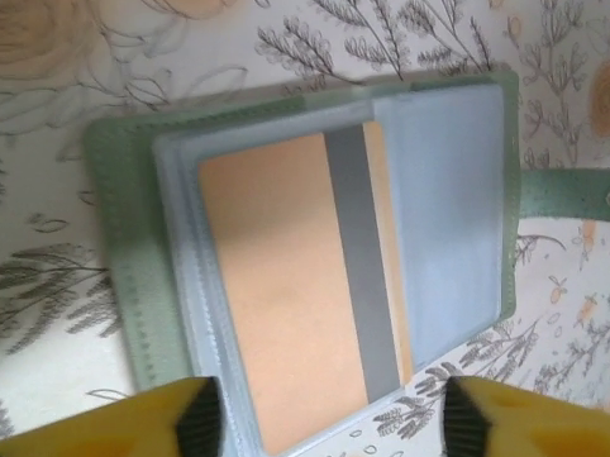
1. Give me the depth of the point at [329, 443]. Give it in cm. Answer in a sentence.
It's about 17.0 centimeters away.
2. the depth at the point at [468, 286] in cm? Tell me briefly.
Roughly 18.9 centimeters.
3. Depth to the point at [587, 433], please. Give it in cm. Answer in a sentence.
I'd say 6.8 centimeters.
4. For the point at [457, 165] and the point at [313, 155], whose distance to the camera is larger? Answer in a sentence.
The farther one is the point at [457, 165].
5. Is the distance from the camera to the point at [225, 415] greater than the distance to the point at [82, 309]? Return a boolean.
true
